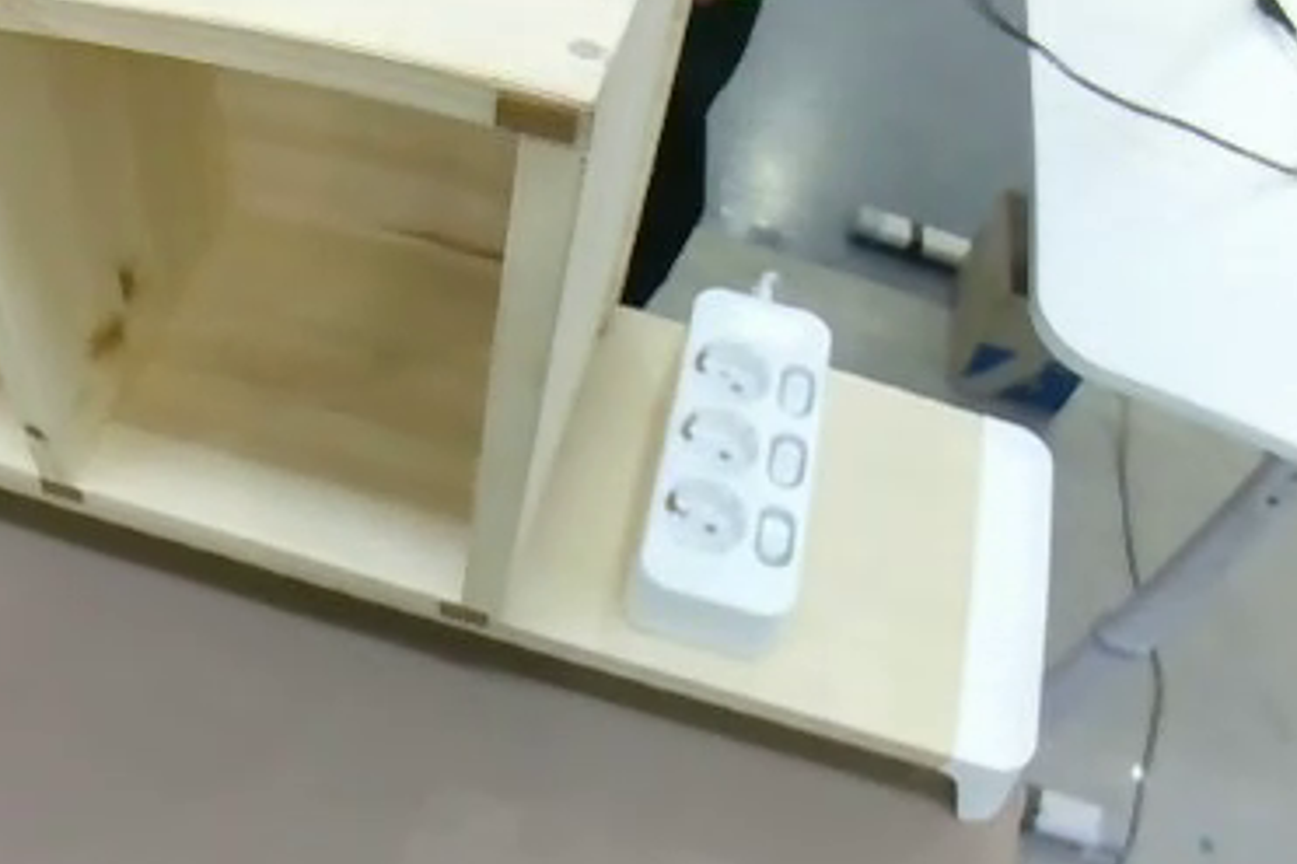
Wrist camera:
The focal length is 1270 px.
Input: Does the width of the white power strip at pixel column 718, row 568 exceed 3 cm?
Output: yes
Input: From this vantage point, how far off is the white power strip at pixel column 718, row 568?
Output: About 522 mm from the camera.
